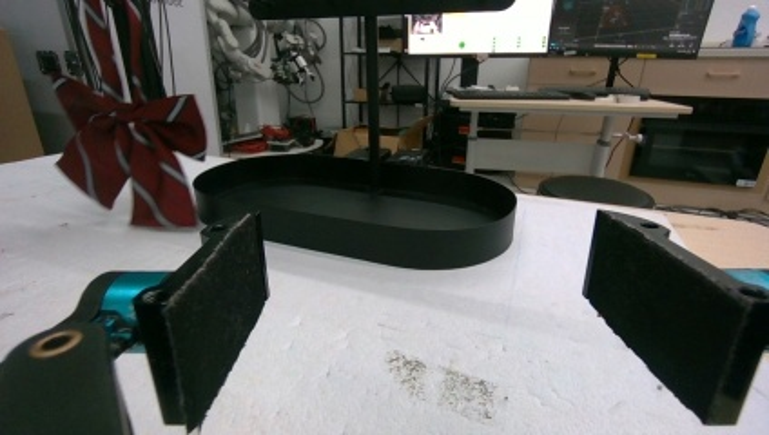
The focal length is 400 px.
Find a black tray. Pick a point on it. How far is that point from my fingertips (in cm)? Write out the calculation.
Where the fingertips would meet: at (415, 240), depth: about 11.2 cm
Black tray: at (323, 220), depth: about 28.5 cm
Ahead = object depth - fingertip depth = 28.5 - 11.2 = 17.3 cm
Right of the fingertips: about -5.2 cm
Down from the fingertips: about -0.4 cm
Distance = sqrt(ahead^2 + right^2 + down^2) = sqrt(17.3^2 + (-5.2)^2 + (-0.4)^2) = 18.1 cm
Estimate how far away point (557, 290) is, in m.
0.250
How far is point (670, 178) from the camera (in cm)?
224.7
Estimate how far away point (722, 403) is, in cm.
6.6
